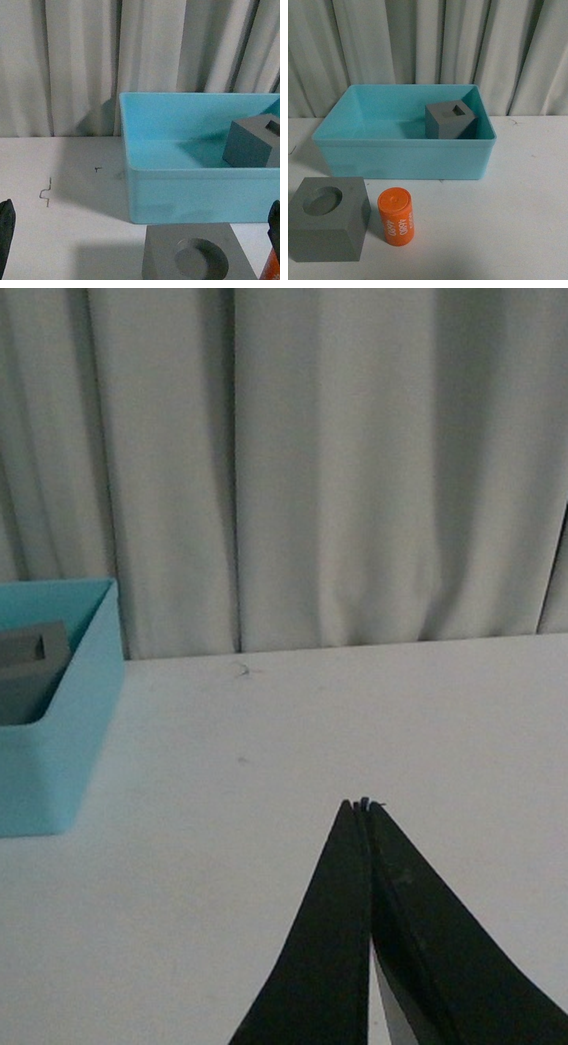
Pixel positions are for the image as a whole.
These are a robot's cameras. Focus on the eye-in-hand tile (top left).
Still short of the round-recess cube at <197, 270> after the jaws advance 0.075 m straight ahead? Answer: yes
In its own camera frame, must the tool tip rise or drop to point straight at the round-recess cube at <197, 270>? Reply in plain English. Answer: Aiming the end effector at the round-recess cube at <197, 270> requires, in the camera image, a move down.
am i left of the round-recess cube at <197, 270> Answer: yes
